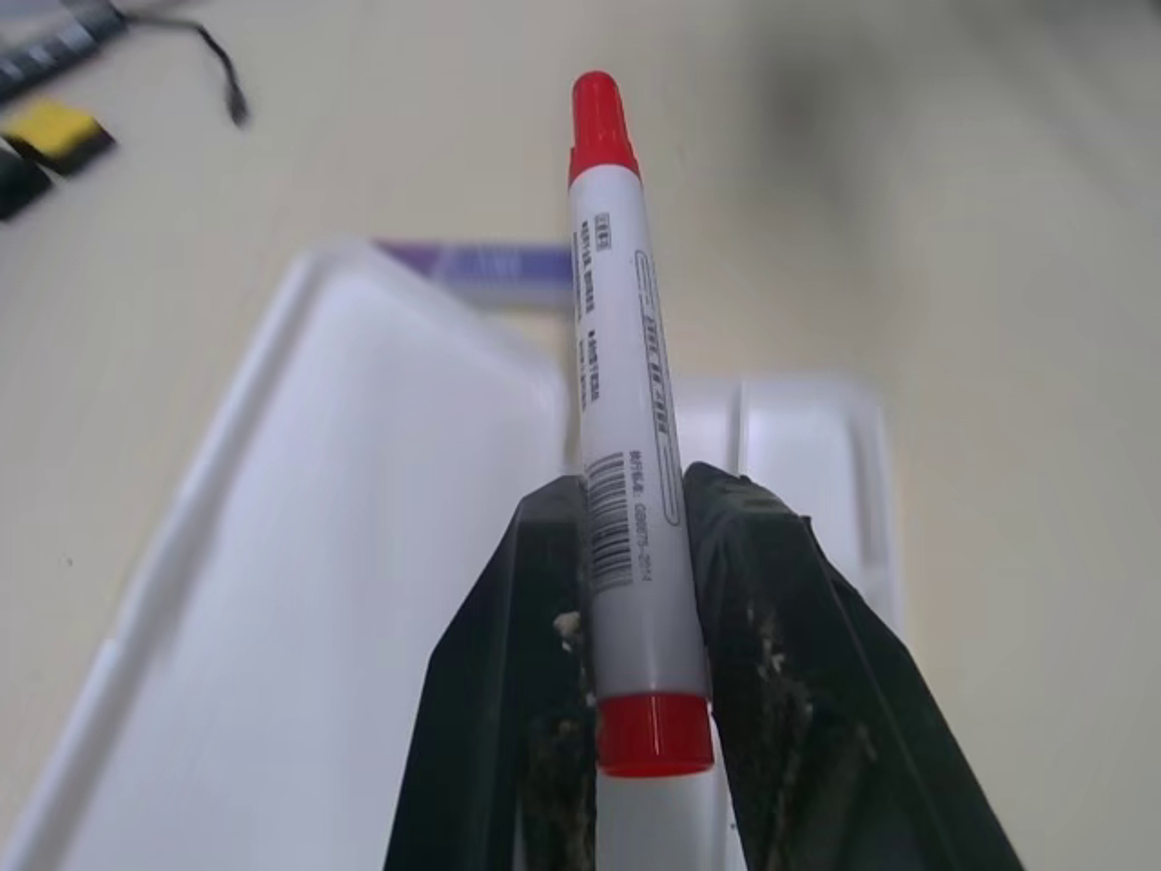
How much jaw opening does the red marker at pixel column 643, row 606 require? Report lengths in cm.
My estimate is 1.4 centimeters.
please estimate depth for the red marker at pixel column 643, row 606
Report lengths in cm.
8.5 centimeters.
